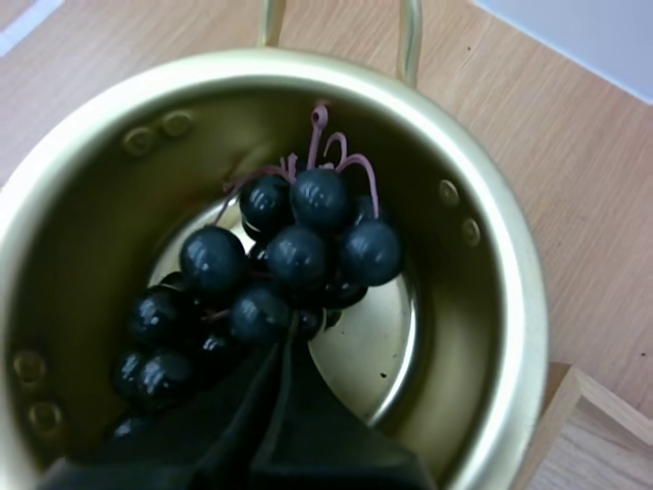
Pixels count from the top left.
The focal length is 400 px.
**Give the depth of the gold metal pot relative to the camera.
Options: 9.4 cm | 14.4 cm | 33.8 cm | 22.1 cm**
14.4 cm

